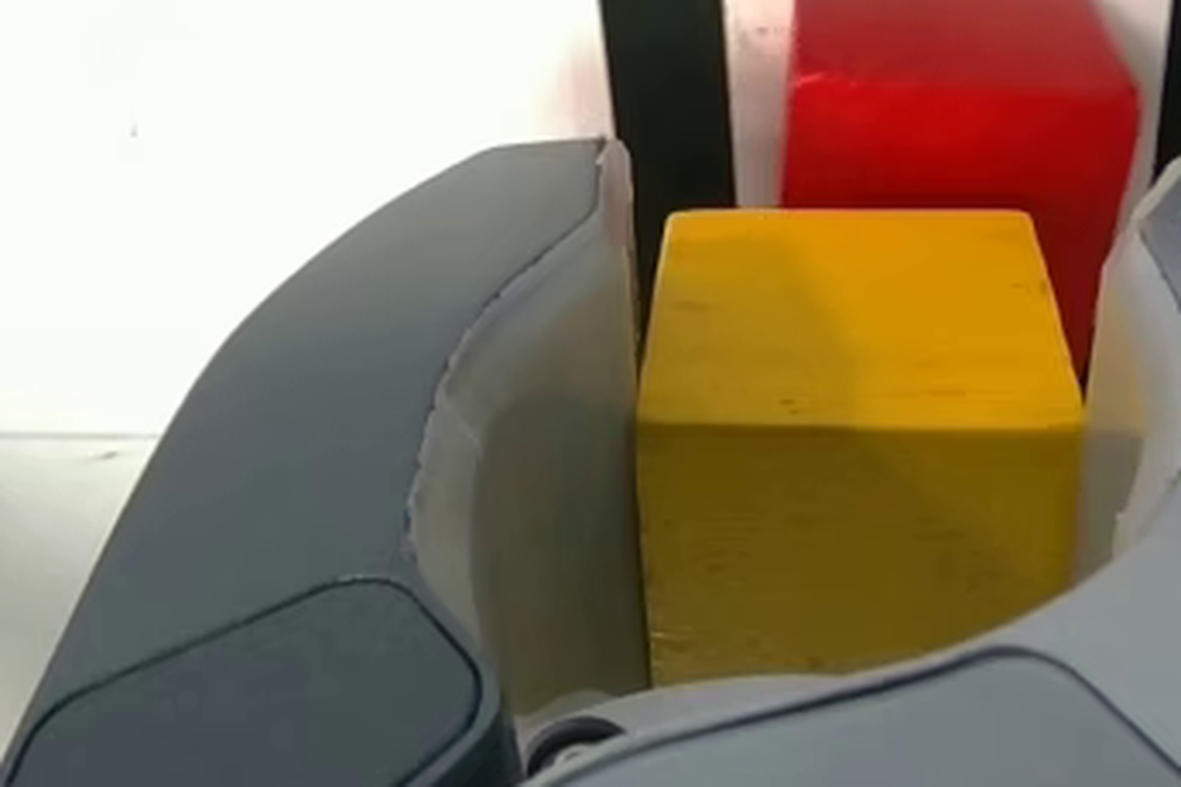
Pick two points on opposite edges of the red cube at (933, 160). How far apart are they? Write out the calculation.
Actual size ≈ 3.9 cm
Edges: (787, 147), (1131, 178)
Size in pixels = sqrt((1131 - 787)^2 + (178 - 147)^2) = 345 px
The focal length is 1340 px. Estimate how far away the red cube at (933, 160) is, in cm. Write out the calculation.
Depth = focal length * actual size / size in pixels = 1340 * 3.9 / 345 = 15.1 cm
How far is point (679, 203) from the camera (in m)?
0.209
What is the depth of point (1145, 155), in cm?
19.5
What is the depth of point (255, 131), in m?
0.212
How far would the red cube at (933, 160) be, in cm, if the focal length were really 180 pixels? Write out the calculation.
Depth = focal length * actual size / size in pixels = 180 * 3.9 / 345 = 2.0 cm
